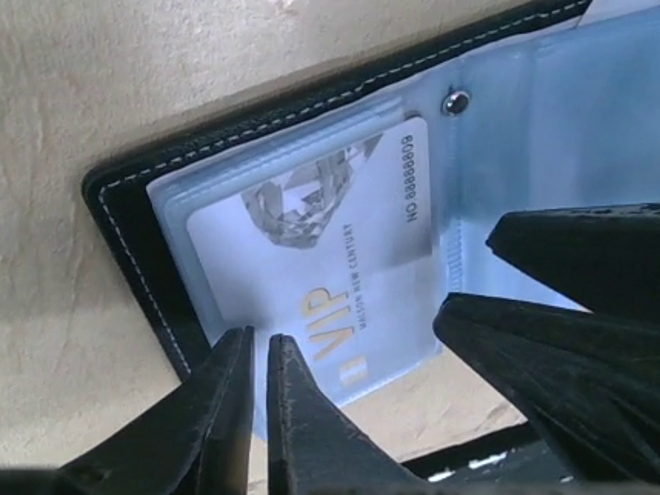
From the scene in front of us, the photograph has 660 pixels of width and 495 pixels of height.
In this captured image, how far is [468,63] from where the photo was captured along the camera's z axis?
5.57 inches

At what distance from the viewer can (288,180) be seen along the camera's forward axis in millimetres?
134

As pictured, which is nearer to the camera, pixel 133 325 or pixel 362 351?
pixel 133 325

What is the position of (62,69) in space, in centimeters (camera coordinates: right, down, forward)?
(-4.6, -3.1, 11.1)

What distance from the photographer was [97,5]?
0.11 meters

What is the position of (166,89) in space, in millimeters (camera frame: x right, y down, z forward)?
(-30, -29, 121)

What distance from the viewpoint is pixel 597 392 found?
0.408 ft

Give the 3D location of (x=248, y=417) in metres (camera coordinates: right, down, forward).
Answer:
(-0.017, 0.034, 0.132)

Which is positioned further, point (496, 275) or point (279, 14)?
point (496, 275)

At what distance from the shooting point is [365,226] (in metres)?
0.15

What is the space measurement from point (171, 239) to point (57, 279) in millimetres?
28

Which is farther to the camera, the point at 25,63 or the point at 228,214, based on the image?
the point at 228,214

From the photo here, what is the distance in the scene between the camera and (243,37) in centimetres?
12.0

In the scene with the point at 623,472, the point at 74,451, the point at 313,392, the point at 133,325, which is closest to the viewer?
the point at 313,392

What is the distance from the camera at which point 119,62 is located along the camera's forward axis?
114mm

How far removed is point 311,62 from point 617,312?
9.2 cm

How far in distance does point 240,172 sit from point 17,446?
0.10m

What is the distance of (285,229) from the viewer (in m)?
0.14

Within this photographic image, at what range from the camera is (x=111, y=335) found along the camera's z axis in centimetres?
15.4

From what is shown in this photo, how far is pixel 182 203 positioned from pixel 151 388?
66mm

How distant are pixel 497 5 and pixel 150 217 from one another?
0.08 metres

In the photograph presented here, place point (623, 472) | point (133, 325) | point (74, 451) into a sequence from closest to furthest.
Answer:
1. point (623, 472)
2. point (133, 325)
3. point (74, 451)
